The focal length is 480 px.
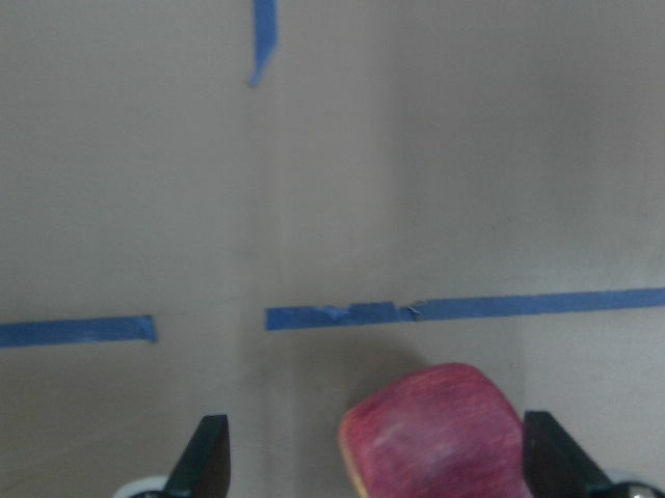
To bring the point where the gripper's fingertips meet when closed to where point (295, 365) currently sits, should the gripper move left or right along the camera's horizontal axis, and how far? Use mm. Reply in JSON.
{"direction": "left", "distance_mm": 30}

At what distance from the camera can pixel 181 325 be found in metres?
0.205

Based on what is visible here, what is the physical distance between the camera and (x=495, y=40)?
8.87 inches

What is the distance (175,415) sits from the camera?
207 mm

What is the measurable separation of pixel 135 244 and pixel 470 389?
0.145 m

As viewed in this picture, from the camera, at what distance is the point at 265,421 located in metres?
0.214

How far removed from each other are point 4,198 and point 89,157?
36mm

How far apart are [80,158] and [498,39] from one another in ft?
0.628

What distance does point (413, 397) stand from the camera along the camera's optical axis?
18.1 cm

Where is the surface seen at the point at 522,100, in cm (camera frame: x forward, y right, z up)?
(23.0, 8.9, 7.2)

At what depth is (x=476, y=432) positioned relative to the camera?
174mm

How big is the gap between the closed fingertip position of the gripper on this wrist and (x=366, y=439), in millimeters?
22

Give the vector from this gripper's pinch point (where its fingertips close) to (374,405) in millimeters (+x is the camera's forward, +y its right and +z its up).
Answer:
(25, 3, -2)

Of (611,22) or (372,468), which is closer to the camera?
(372,468)

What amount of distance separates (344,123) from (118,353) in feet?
0.450

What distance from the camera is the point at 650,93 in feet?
0.800

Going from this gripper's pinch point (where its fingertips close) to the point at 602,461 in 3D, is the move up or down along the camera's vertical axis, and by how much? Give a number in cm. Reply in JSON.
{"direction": "down", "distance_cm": 5.3}

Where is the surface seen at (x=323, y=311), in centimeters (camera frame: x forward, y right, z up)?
(21.6, -0.5, -2.7)

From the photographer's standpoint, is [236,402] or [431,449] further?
[236,402]

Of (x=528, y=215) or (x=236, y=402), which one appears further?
(x=528, y=215)

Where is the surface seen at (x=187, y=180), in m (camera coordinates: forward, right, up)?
(0.202, -0.062, 0.030)

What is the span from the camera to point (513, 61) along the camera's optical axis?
0.747 ft

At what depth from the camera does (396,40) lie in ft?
0.708

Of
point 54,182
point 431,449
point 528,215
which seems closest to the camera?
point 431,449

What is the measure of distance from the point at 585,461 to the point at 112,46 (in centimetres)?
21.4

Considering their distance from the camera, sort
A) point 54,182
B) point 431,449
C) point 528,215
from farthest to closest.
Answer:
point 528,215, point 54,182, point 431,449

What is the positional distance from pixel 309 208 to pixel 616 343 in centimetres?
17.4
